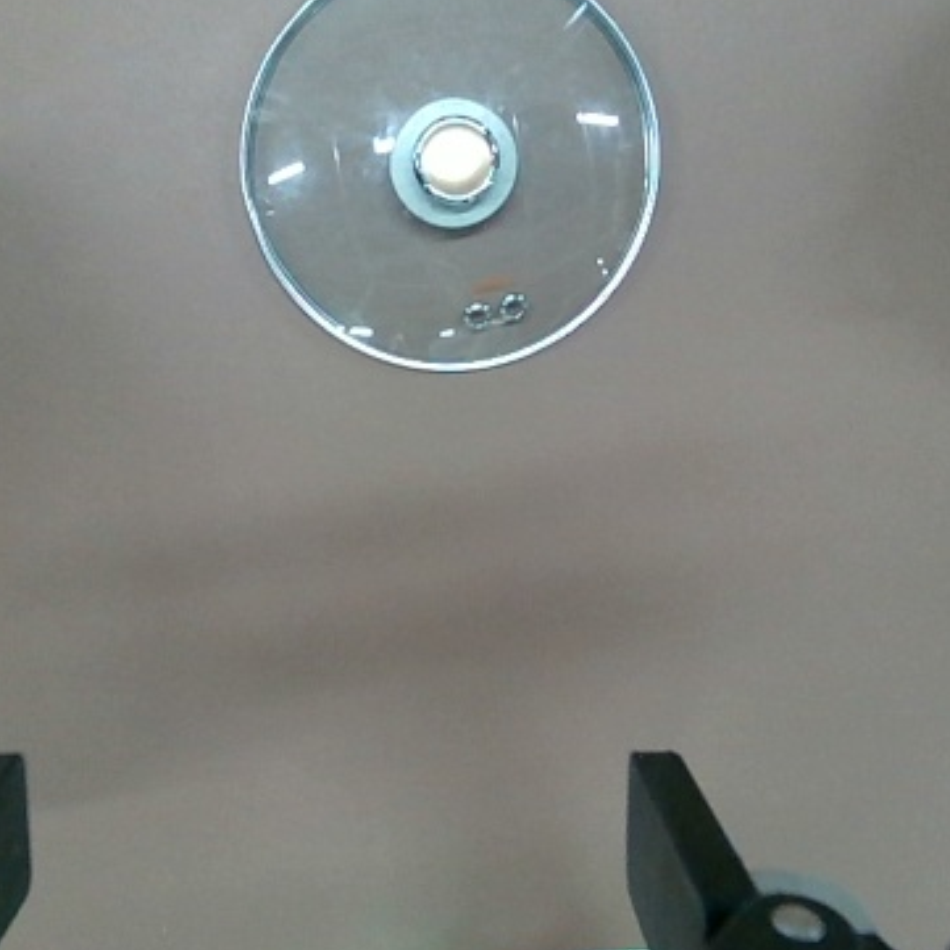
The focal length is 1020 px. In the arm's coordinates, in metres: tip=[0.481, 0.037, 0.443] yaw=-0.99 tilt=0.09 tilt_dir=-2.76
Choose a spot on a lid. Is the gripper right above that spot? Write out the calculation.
Lid: pixel (448, 140)
Spot straight below the gripper: (391, 360)
Gap right in the picture ≈ 0.033 m
Gap up in the picture ≈ 0.123 m
Picture right, in the arm's axes = (cos(yaw), sin(yaw)) = (cos(-0.99), sin(-0.99)) = (0.549, -0.836)
Picture up, in the arm's axes = (-sin(yaw), cos(yaw)) = (0.836, 0.549)
Move = gap right × picture right + gap up × picture up = 0.033 × (0.549, -0.836) + 0.123 × (0.836, 0.549) = (0.121, 0.040) m
Goal = tip + move = (0.481, 0.037) + (0.121, 0.040) = (0.602, 0.077) m
Distance to move = √(0.121² + 0.040²) = 0.127 m
Lined up (within 0.02 m)? 0.127 ≥ 0.02, so no
